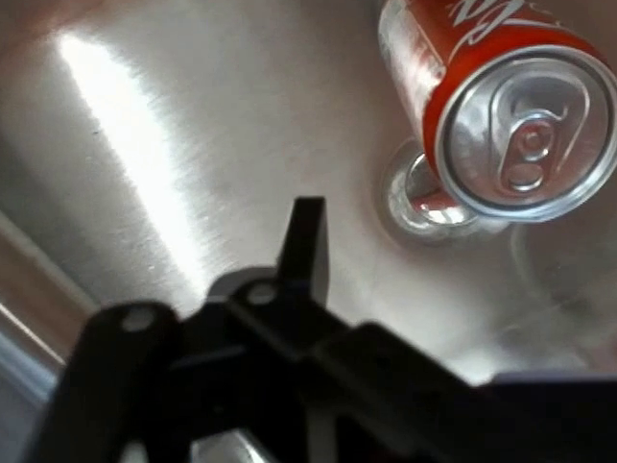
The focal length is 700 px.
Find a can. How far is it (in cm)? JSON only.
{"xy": [511, 94], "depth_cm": 18.5}
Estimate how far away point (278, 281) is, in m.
0.12
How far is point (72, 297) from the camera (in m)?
0.29
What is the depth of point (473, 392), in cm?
8.6
